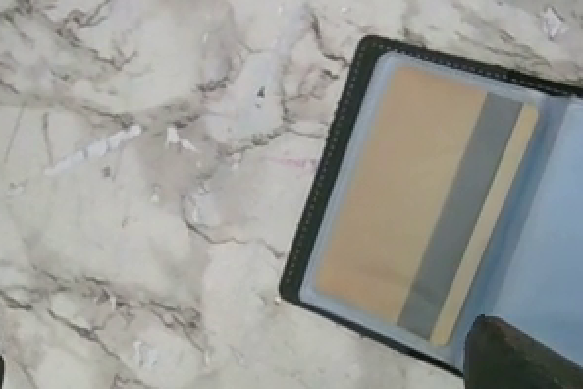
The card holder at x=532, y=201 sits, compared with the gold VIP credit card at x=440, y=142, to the right in the photo.
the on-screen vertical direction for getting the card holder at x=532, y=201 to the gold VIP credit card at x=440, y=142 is up
